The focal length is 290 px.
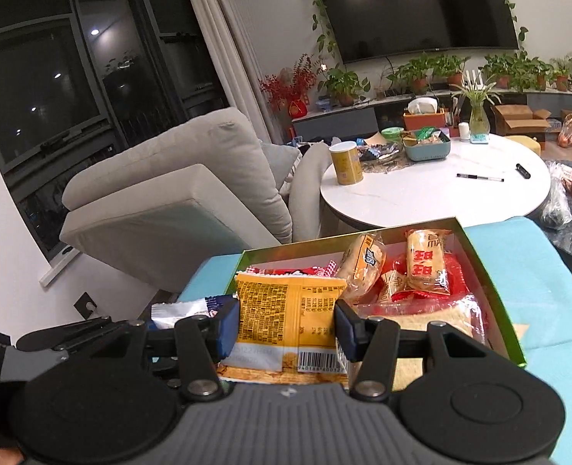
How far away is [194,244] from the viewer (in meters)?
0.54

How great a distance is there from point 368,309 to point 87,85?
1495mm

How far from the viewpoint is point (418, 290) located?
23.3 centimetres

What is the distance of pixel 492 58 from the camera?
1.50 metres

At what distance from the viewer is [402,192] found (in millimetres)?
704

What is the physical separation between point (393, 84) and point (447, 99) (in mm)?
449

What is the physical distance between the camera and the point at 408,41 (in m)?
1.71

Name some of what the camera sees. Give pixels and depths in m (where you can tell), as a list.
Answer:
- round white table [418, 200]: 0.647 m
- yellow packet [283, 308]: 0.129 m
- orange-printed wrapper [362, 266]: 0.267 m
- beige sofa [191, 181]: 0.432 m
- teal basket [427, 150]: 0.796 m
- clear-wrapped orange packet [427, 262]

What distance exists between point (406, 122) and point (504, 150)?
408 mm

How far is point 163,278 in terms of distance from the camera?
2.512 ft

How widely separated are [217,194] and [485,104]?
219.3cm

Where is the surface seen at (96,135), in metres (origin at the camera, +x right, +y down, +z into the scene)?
(-0.892, -0.461, 1.078)

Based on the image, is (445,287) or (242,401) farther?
(445,287)

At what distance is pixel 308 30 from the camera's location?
6.196 feet

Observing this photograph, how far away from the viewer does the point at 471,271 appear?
24.0cm

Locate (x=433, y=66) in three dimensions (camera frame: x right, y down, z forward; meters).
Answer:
(1.111, -1.259, 1.677)

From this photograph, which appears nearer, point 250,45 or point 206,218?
point 206,218
